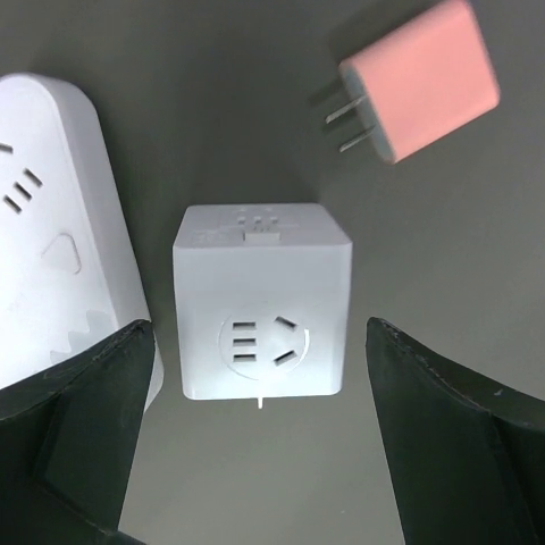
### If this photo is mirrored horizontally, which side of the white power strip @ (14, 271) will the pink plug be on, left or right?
Left

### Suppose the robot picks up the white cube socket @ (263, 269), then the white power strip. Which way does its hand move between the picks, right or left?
Left

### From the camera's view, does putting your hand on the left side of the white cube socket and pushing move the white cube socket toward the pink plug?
Yes

